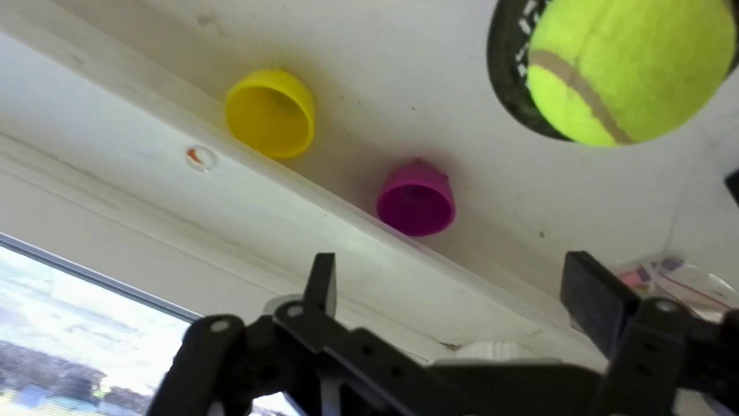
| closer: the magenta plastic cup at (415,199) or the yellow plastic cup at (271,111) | The yellow plastic cup. |
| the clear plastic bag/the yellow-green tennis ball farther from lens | The clear plastic bag. |
